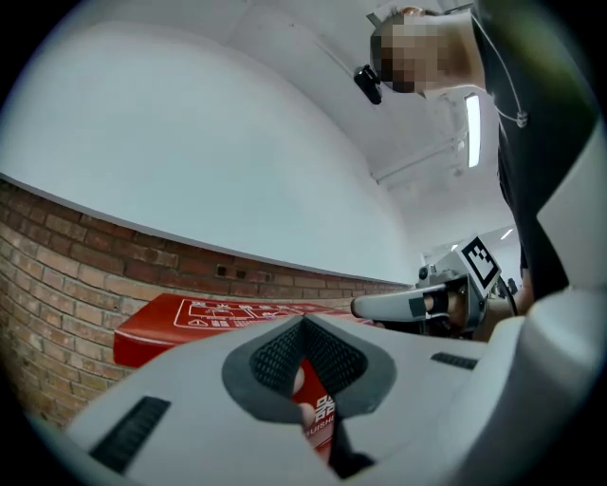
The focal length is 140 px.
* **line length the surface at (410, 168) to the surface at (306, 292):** 87 in
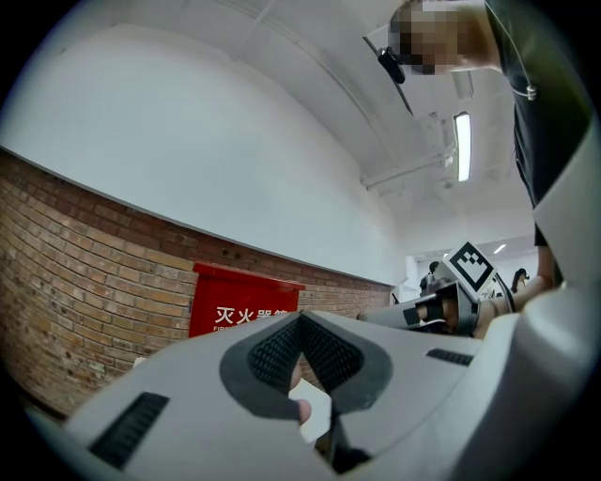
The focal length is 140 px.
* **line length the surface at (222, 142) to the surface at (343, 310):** 71 in
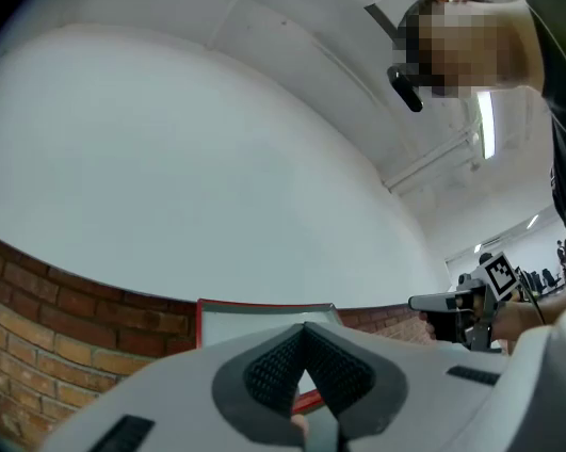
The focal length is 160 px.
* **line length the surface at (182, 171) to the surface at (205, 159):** 3 in
